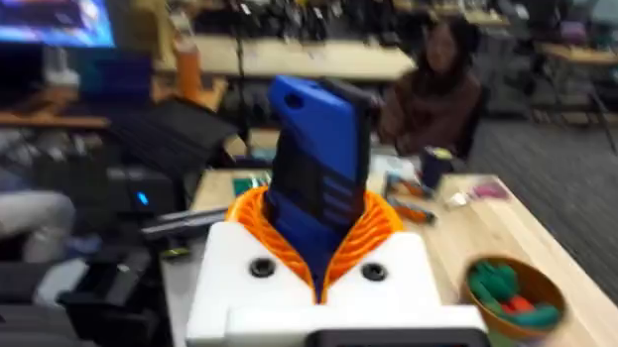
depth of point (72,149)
about 215.1 centimetres
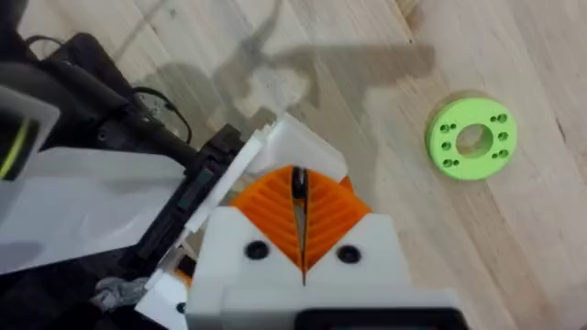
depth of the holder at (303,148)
about 20.8 centimetres
